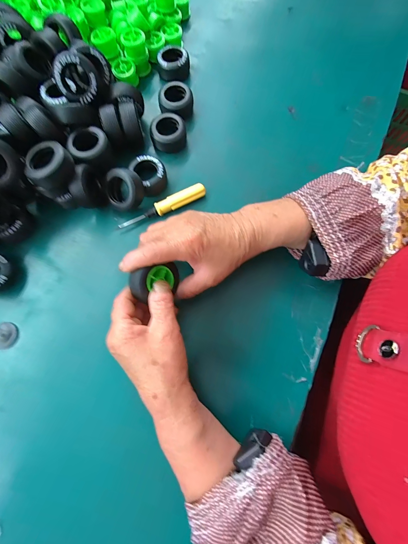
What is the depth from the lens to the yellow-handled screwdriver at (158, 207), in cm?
31.0
